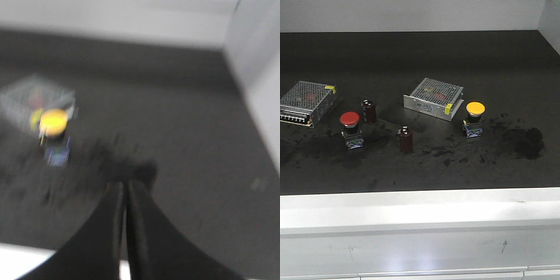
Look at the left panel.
The segment joining the spot at (176, 129) and the yellow switch @ (54, 134) has a length of 23 centimeters.
A straight line from the spot at (260, 165) to the spot at (277, 222) would be 11 centimeters long.
The scene depth at the yellow switch @ (54, 134) is 41 centimeters.
The spot at (277, 222) lies at roughly 41 centimeters from the camera.
Of the spot at (37, 179) and the spot at (148, 227), the one in front from the camera's view is the spot at (148, 227).
The z-distance from the camera to the spot at (11, 77) is 63 centimeters.
The distance of the spot at (148, 227) from the spot at (11, 77) is about 64 centimeters.
